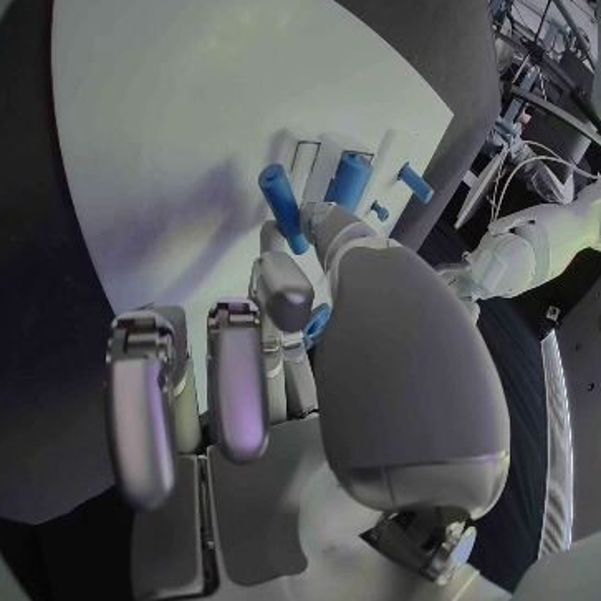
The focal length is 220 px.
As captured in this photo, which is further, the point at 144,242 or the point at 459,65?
the point at 459,65

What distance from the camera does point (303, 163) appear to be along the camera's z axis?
13.1 cm

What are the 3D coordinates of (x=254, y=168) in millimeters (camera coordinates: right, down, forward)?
(-29, -64, 124)

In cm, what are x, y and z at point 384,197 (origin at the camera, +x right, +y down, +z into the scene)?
(10.5, -10.3, 25.3)

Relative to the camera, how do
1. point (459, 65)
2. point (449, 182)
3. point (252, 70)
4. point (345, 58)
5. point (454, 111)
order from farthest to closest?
point (449, 182) > point (454, 111) > point (459, 65) > point (345, 58) > point (252, 70)

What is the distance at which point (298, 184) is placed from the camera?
0.462ft

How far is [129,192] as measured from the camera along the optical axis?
84mm

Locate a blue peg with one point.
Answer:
(278, 197)

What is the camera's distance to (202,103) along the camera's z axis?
0.081 metres

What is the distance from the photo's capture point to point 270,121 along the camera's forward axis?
109mm

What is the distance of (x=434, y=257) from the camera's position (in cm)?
168.0

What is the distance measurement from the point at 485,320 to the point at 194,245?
2048mm

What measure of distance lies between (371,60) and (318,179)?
82mm

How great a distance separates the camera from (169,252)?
0.121 metres

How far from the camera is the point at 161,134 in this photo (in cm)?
7.8

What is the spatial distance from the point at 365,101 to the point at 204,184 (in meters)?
0.126

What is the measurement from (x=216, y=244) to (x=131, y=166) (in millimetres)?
71

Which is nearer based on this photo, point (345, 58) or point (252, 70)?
point (252, 70)
